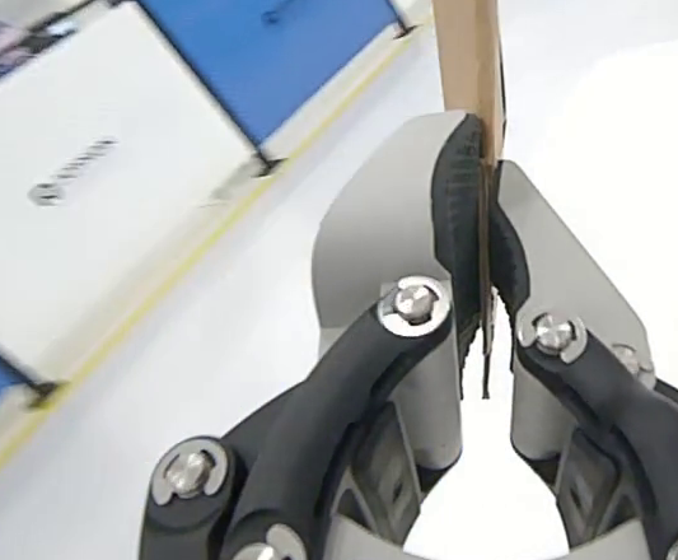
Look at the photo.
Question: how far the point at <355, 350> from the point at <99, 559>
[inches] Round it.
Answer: 76 inches.

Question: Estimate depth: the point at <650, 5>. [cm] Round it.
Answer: 232 centimeters.

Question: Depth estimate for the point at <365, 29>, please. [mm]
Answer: 3750 millimeters.

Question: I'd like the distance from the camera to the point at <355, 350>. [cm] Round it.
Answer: 9 centimeters.

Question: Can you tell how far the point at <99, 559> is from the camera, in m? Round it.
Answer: 1.79 meters.

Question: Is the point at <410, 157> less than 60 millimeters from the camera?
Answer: No.

